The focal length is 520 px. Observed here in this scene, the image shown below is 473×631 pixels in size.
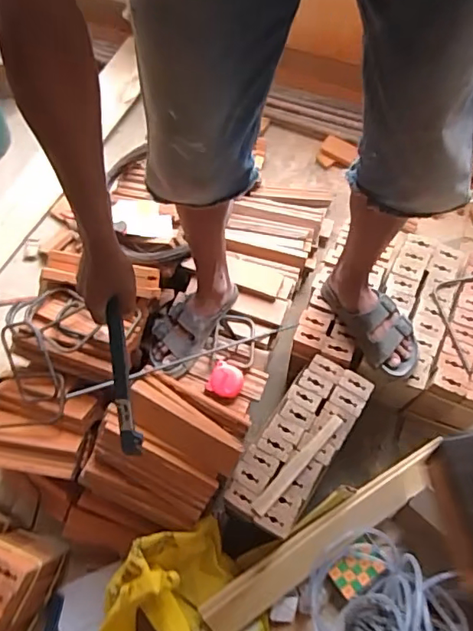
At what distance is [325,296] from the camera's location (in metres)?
1.131

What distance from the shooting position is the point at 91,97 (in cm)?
51.1

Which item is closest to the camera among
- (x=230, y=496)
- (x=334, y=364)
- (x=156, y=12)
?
(x=156, y=12)

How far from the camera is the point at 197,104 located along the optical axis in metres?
0.634

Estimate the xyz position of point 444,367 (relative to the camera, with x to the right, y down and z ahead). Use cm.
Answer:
(41.9, 10.6, 106.0)

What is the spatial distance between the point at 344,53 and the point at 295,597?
145.0 cm

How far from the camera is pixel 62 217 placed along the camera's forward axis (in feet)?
4.866

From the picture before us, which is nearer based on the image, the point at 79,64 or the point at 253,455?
the point at 79,64

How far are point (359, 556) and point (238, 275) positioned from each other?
2.134ft

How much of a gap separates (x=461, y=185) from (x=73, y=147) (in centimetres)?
50.6

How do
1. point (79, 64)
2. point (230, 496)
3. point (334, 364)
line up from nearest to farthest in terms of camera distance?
1. point (79, 64)
2. point (230, 496)
3. point (334, 364)

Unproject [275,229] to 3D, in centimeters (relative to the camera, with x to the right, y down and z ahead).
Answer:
(9.6, -21.2, 128.0)

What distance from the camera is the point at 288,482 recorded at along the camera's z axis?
3.197ft

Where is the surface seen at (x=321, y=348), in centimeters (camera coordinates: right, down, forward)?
(17.9, 7.0, 109.6)

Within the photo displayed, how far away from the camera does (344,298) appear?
1.035 meters

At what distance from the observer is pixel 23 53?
0.447 metres

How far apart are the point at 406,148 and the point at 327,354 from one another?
0.531 metres

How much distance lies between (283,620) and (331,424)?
1.407 ft

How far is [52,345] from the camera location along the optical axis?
96.4cm

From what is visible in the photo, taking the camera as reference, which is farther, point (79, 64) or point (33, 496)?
point (33, 496)

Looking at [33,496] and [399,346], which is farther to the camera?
[33,496]

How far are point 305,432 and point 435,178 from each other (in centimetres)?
54.4

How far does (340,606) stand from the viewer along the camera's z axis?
3.509 feet
